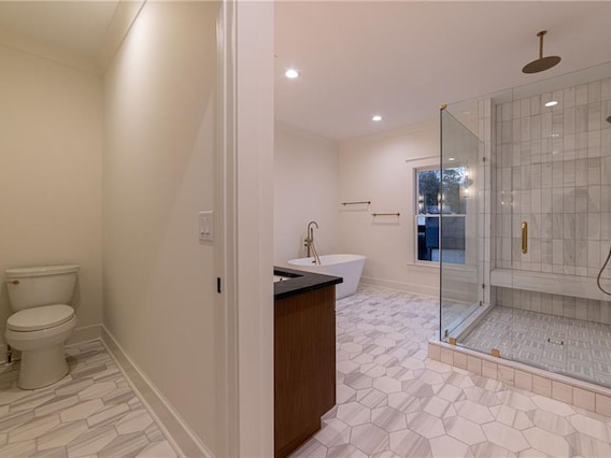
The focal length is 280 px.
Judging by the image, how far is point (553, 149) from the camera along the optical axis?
3.01 metres

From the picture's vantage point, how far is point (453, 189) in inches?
115

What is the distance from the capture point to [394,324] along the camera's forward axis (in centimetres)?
301

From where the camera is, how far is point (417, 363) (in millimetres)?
2179

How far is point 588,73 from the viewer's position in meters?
2.46

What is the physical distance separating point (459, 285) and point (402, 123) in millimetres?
2472

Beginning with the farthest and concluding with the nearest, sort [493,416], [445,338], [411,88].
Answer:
1. [411,88]
2. [445,338]
3. [493,416]

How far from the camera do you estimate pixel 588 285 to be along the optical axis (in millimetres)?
2706

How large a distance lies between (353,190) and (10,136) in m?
4.09

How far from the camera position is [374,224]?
4.66 m

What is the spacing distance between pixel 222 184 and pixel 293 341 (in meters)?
0.77

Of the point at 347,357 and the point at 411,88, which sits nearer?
the point at 347,357

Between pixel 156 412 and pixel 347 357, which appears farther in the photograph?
pixel 347 357

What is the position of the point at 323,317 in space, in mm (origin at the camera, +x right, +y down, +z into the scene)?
(97, 458, 1454)

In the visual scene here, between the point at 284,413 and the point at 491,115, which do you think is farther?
the point at 491,115

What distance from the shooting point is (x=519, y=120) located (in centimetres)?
320

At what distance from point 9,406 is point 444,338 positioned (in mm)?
3003

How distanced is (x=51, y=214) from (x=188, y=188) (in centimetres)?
201

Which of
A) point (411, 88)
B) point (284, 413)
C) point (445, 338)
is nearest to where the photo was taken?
point (284, 413)

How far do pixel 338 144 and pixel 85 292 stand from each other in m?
4.14

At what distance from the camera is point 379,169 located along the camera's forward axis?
4583 millimetres

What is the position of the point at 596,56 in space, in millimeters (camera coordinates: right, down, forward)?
(2531, -1498, 2312)

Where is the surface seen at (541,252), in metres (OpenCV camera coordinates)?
(2.74, 0.27, 3.12)
